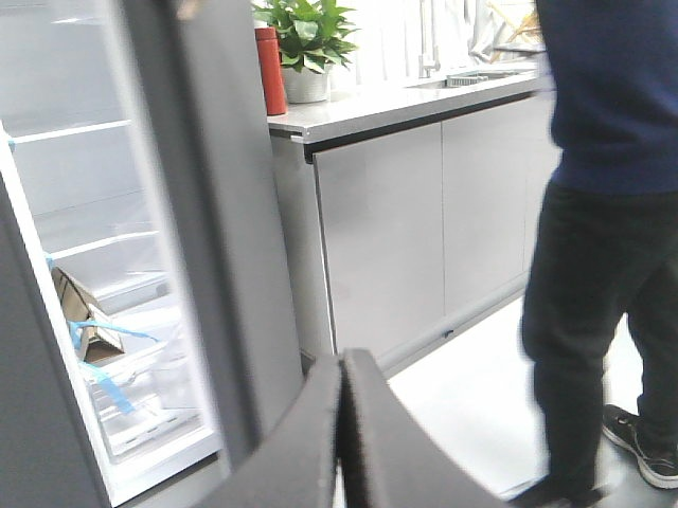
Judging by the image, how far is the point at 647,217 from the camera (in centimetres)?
67.9

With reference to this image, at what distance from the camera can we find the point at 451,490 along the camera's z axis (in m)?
0.07

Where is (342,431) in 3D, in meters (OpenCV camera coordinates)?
(0.000, 0.035, 0.096)

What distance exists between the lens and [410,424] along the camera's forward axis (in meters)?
0.08

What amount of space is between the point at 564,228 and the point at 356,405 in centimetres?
72.7

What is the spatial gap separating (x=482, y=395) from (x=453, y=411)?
0.12 meters

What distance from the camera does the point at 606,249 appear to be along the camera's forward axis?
71.3cm

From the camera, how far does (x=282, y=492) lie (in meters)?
0.07

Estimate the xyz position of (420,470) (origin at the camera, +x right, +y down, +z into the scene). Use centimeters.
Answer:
(1.0, 3.0, 7.0)

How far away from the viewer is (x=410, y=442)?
0.253ft

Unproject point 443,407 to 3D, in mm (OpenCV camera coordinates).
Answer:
(274, 451, 1422)

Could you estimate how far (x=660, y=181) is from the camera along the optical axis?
2.174ft

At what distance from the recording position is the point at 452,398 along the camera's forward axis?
1.45 m

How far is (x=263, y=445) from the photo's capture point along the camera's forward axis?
77mm

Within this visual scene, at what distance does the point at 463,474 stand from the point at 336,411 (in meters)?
0.03

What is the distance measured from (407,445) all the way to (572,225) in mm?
727

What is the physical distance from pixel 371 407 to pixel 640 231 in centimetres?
71.4
